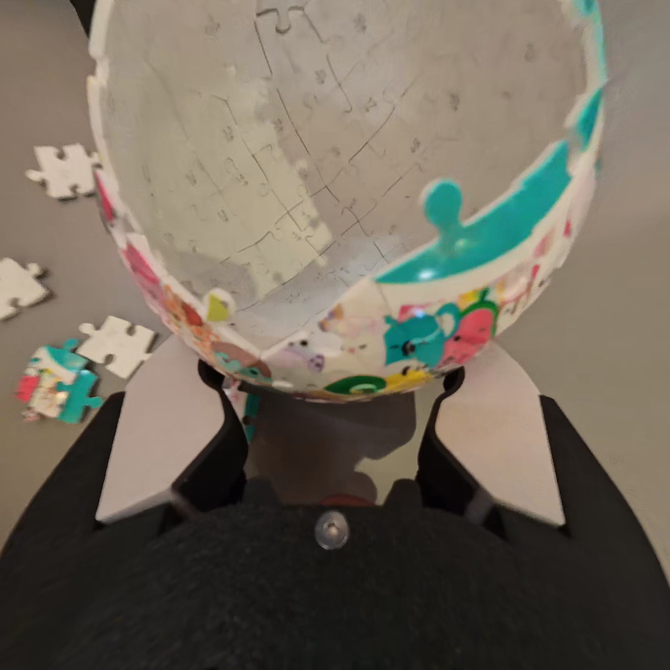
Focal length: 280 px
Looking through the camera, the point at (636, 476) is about 16.1 centimeters away.
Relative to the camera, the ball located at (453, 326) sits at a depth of 5.3 centimeters.
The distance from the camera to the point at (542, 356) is 16.8 centimeters.
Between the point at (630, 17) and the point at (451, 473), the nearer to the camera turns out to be the point at (451, 473).
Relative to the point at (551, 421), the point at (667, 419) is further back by 9.3 centimeters.
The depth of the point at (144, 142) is 6.4 centimeters.
